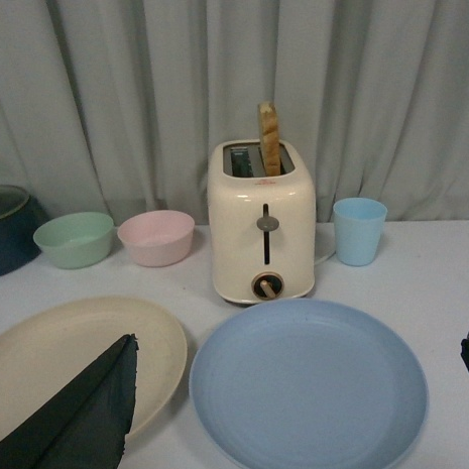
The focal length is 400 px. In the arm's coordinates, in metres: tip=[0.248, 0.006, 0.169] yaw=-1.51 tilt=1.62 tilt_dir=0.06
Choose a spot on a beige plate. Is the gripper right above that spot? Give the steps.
Beige plate: at (39, 363)
Where the gripper would land: below the image
Offset right in the image ~ -0.249 m
Offset up in the image ~ 0.251 m
Image right, in the arm's axes = (cos(yaw), sin(yaw)) = (cos(-1.51), sin(-1.51)) = (0.061, -0.998)
Image up, in the arm's axes = (-sin(yaw), cos(yaw)) = (0.998, 0.061)
Move = offset right * image right + offset up * image up = -0.249 * (0.061, -0.998) + 0.251 * (0.998, 0.061) = (0.235, 0.264) m
Target = tip + move = (0.248, 0.006) + (0.235, 0.264) = (0.483, 0.270) m
Distance to move = sqrt(0.235**2 + 0.264**2) = 0.353 m
Lined up (within 0.02 m)? 0.353 >= 0.02, so no
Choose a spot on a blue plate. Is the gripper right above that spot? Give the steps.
Blue plate: at (309, 388)
Where the gripper would land: below the image
Offset right in the image ~ 0.042 m
Offset up in the image ~ 0.213 m
Image right, in the arm's axes = (cos(yaw), sin(yaw)) = (cos(-1.51), sin(-1.51)) = (0.061, -0.998)
Image up, in the arm's axes = (-sin(yaw), cos(yaw)) = (0.998, 0.061)
Move = offset right * image right + offset up * image up = 0.042 * (0.061, -0.998) + 0.213 * (0.998, 0.061) = (0.215, -0.029) m
Target = tip + move = (0.248, 0.006) + (0.215, -0.029) = (0.463, -0.023) m
Distance to move = sqrt(0.215**2 + (-0.029)**2) = 0.217 m
Lined up (within 0.02 m)? 0.217 >= 0.02, so no
